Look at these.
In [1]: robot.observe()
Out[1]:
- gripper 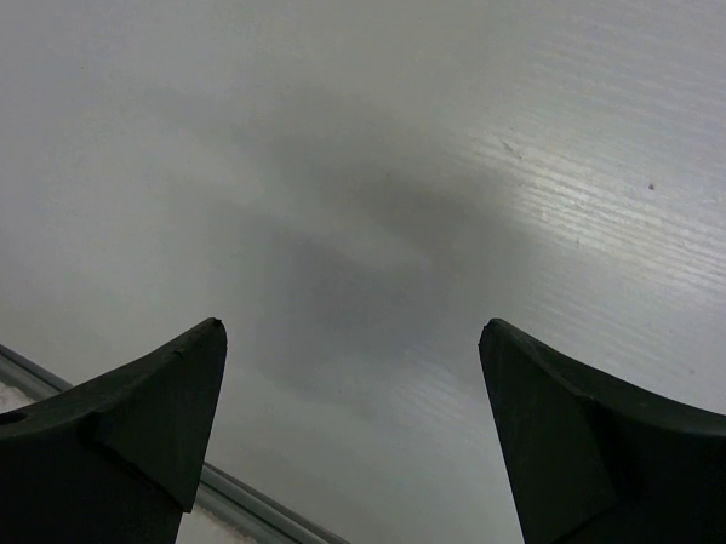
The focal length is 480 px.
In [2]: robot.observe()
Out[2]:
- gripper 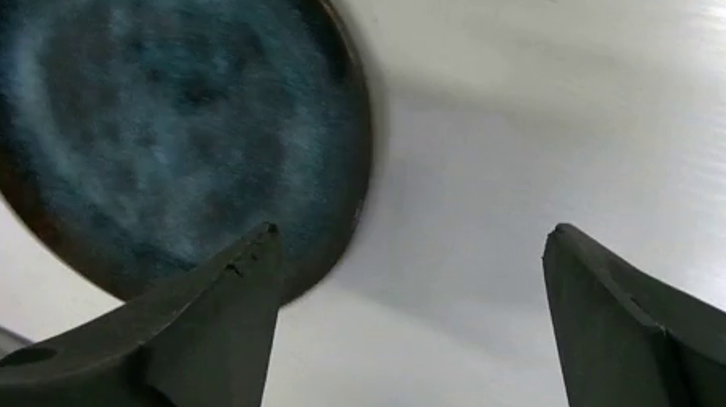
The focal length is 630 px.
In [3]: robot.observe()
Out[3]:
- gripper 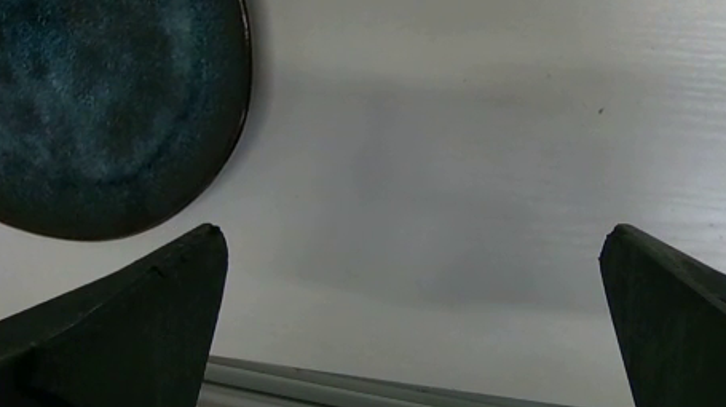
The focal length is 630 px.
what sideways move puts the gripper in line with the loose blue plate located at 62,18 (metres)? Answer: 0.139 m left
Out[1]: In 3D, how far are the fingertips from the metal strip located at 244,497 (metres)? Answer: Around 0.192 m
